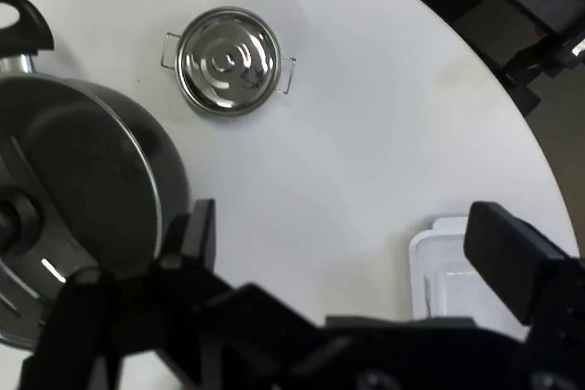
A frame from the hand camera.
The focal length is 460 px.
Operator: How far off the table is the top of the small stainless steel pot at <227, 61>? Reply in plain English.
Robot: Its top is 4.2 centimeters up.
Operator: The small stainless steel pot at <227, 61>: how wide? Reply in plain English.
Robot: About 10.3 centimeters across.
